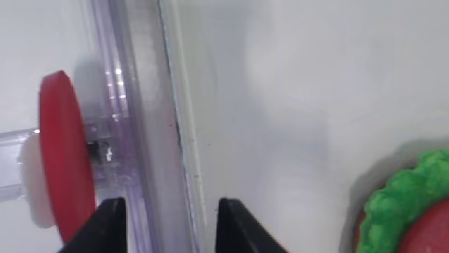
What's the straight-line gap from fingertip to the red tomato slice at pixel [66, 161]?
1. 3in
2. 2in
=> 2. 2in
